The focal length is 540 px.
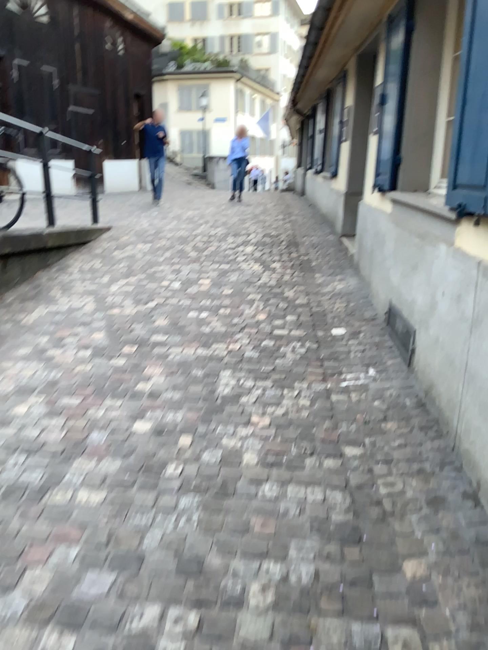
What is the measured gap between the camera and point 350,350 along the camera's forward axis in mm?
3383

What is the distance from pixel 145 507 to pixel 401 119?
9.61ft

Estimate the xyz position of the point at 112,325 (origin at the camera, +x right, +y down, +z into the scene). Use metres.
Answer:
(-0.91, 0.05, 3.74)

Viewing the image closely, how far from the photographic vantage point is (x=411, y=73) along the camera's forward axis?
3484 millimetres

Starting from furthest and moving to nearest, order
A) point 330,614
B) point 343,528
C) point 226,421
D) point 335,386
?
point 335,386 > point 226,421 > point 343,528 > point 330,614

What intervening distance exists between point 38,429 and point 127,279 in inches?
96.9

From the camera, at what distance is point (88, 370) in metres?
3.08

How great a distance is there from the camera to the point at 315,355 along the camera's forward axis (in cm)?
334

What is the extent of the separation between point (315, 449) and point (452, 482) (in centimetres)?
58

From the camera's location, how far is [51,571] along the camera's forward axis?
1722mm

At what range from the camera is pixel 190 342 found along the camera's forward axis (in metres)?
3.48

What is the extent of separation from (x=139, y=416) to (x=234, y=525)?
2.89 ft

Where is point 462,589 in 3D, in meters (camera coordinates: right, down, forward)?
(0.68, 0.84, 1.66)

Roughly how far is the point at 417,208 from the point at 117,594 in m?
2.59

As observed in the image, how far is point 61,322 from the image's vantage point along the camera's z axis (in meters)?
3.77

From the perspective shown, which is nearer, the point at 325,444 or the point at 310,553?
the point at 310,553

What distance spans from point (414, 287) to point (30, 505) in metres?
2.17

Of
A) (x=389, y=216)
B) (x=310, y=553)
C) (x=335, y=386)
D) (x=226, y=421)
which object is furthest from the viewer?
(x=389, y=216)

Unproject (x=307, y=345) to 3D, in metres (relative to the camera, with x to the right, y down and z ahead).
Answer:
(0.42, 0.18, 3.48)

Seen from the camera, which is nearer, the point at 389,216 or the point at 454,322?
the point at 454,322

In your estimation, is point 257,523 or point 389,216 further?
point 389,216

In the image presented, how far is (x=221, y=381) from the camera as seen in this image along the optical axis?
9.83 ft

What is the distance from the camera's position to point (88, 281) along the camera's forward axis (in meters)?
4.70
